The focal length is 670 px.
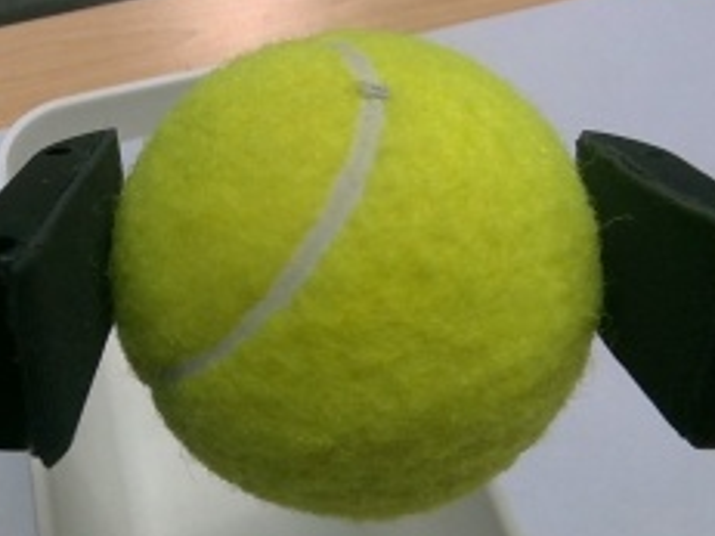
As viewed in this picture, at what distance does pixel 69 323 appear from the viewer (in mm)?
79

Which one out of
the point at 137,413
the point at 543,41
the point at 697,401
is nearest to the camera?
the point at 697,401

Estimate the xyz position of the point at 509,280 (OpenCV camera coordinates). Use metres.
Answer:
(0.015, 0.001, 0.068)

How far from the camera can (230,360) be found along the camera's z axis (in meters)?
0.07

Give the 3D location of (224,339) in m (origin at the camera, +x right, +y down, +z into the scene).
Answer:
(-0.013, 0.007, 0.065)

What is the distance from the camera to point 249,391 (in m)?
0.07

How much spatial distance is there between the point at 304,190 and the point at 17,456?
0.22 m

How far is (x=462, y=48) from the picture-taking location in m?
0.35

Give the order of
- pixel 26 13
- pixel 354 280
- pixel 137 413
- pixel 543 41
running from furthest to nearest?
pixel 26 13, pixel 543 41, pixel 137 413, pixel 354 280

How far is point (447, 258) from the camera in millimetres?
64

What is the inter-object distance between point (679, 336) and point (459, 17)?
348 millimetres

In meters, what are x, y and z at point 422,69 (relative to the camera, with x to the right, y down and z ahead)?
(0.007, -0.021, 0.071)

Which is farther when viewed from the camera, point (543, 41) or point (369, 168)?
point (543, 41)

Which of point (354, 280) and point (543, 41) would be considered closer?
point (354, 280)

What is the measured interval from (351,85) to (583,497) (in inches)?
8.52

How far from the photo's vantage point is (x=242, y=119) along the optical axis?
2.63 inches

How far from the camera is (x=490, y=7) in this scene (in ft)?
1.32

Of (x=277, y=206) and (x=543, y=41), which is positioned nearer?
(x=277, y=206)

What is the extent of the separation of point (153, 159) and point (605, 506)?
0.22m

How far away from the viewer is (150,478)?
227 mm

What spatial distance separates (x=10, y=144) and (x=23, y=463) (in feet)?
0.39

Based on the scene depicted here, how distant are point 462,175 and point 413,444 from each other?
0.090ft

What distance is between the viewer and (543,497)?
242mm
